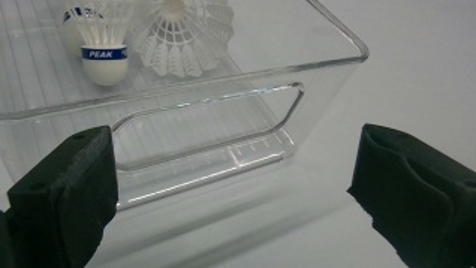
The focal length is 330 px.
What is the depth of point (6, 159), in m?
0.100
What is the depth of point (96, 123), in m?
0.094
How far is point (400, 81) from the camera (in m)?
0.292
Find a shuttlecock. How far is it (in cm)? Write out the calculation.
Position in the image: (184, 32)
Opposite edges: (138, 28), (231, 28)
Size in the image = 231 - 138 = 93 px
Actual size ≈ 6.2 cm
Depth = focal length × actual size / size in the image = 330 × 6.2 / 93 = 22.0 cm
